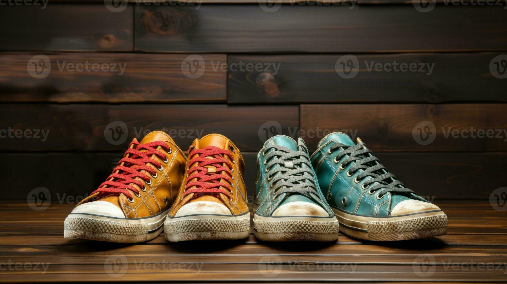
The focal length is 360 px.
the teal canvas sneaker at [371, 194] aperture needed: 99 millimetres
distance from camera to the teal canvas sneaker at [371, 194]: 463 millimetres
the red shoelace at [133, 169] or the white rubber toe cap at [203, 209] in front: The white rubber toe cap
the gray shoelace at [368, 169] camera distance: 494 millimetres
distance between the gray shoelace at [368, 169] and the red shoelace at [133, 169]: 324 millimetres
